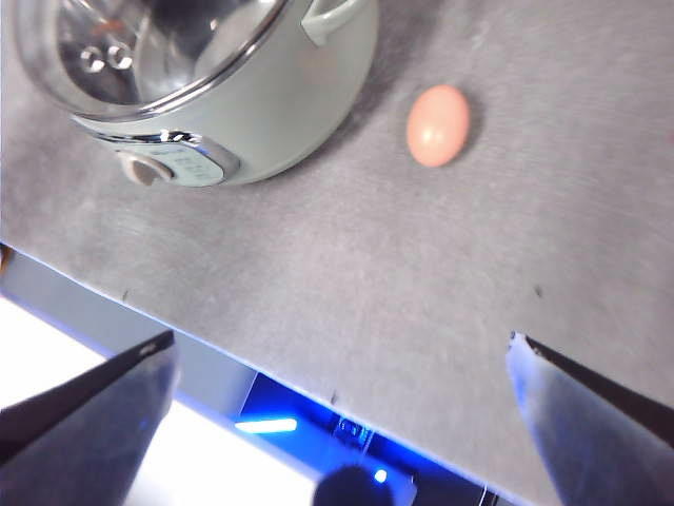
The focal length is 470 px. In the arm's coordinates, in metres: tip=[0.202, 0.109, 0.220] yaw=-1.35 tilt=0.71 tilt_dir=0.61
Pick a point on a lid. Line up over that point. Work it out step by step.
Lid: pixel (113, 58)
Spot straight below the gripper: (437, 370)
Error right in the image ≈ -0.253 m
Error up in the image ≈ 0.256 m
Image right, in the arm's axes = (cos(yaw), sin(yaw)) = (cos(-1.35), sin(-1.35)) = (0.219, -0.976)
Image up, in the arm's axes = (-sin(yaw), cos(yaw)) = (0.976, 0.219)
Move = error right * image right + error up * image up = -0.253 * (0.219, -0.976) + 0.256 * (0.976, 0.219) = (0.194, 0.303) m
New position = tip + move = (0.202, 0.109) + (0.194, 0.303) = (0.396, 0.412) m
Length of the move = sqrt(0.194^2 + 0.303^2) = 0.360 m
Lined up before moving (within 0.02 m)? 0.360 >= 0.02, so no
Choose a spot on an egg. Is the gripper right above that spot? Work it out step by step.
Egg: pixel (438, 120)
Spot straight below the gripper: (437, 370)
Error right in the image ≈ 0.013 m
Error up in the image ≈ 0.168 m
Image right, in the arm's axes = (cos(yaw), sin(yaw)) = (cos(-1.35), sin(-1.35)) = (0.219, -0.976)
Image up, in the arm's axes = (-sin(yaw), cos(yaw)) = (0.976, 0.219)
Move = error right * image right + error up * image up = 0.013 * (0.219, -0.976) + 0.168 * (0.976, 0.219) = (0.167, 0.024) m
New position = tip + move = (0.202, 0.109) + (0.167, 0.024) = (0.369, 0.133) m
Length of the move = sqrt(0.167^2 + 0.024^2) = 0.169 m
Lined up (within 0.02 m)? 0.169 >= 0.02, so no
